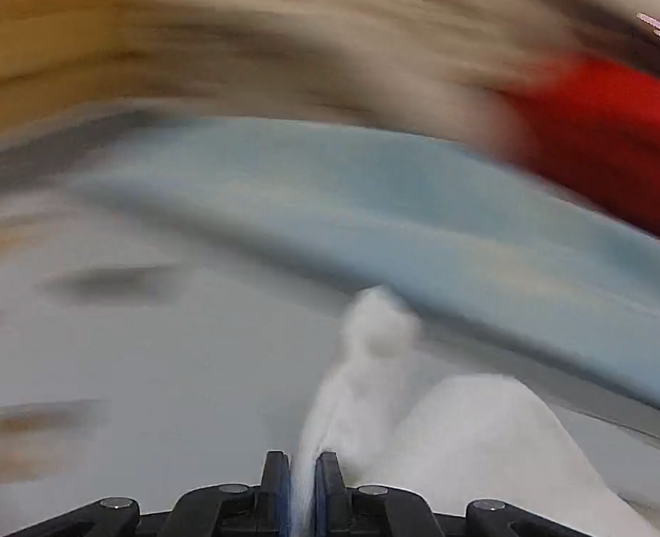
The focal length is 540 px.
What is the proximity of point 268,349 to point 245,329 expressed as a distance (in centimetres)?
2.7

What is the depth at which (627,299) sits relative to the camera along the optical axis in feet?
1.606

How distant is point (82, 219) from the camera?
0.513 m

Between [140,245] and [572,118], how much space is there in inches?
19.56

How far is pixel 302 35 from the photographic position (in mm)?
680

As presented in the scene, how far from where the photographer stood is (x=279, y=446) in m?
0.313

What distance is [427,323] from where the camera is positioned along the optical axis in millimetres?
445

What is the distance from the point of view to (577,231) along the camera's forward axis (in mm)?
558

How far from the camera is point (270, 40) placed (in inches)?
28.13

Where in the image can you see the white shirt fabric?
[363, 387]

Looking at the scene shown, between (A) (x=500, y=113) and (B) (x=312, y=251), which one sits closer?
(B) (x=312, y=251)

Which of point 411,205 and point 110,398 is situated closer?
point 110,398

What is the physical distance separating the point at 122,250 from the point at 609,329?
459mm

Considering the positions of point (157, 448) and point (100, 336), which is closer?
point (157, 448)

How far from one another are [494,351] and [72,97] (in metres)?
0.689

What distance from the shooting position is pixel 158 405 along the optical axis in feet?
1.073

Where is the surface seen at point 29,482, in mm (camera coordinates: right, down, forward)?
(-175, 119, 257)

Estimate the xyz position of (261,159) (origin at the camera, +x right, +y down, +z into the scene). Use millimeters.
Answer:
(-81, -133, 637)
